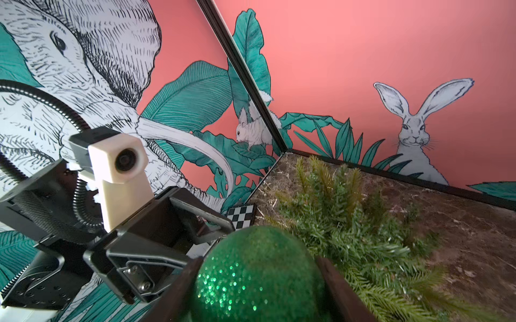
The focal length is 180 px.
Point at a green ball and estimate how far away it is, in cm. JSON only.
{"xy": [260, 281], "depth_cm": 6.6}
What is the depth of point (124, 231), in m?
0.151
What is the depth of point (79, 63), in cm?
45.5
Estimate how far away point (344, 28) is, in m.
0.411
